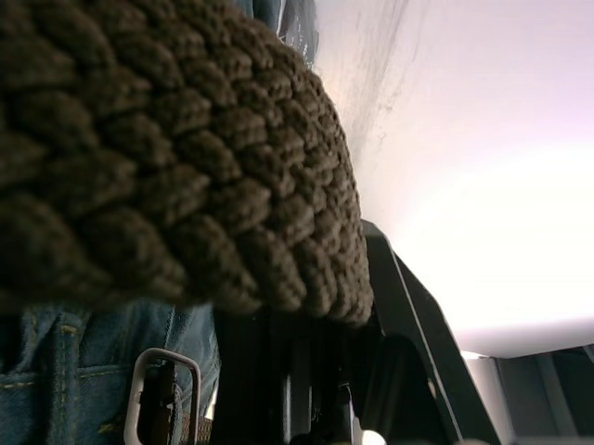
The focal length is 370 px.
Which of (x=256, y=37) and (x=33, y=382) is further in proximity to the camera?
(x=33, y=382)

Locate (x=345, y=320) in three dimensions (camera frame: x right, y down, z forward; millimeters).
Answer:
(8, 16, 61)

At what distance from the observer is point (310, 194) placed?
61 millimetres

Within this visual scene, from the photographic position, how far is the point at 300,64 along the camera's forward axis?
0.068m

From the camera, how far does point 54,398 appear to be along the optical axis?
0.448ft

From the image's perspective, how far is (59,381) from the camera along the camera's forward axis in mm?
139

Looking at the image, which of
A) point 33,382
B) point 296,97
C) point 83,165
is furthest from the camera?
point 33,382

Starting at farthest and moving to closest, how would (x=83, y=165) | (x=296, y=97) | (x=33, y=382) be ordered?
(x=33, y=382) → (x=296, y=97) → (x=83, y=165)

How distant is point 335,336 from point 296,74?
49 millimetres

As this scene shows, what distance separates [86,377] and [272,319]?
12.8cm

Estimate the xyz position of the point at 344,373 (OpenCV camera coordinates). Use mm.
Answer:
(9, 29, 69)

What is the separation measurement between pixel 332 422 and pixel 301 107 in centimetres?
6.0

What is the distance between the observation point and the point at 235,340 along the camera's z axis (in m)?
0.067

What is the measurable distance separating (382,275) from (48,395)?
13.9 centimetres

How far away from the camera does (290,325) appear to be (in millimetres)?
68

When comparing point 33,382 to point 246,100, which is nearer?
point 246,100

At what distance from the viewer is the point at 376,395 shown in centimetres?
6.3

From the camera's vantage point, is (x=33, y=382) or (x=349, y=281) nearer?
(x=349, y=281)

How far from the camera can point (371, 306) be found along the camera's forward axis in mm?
63

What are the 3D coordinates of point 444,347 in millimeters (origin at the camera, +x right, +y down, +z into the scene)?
(25, 21, 60)

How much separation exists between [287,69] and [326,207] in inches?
1.00

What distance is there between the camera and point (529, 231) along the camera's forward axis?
0.821 meters
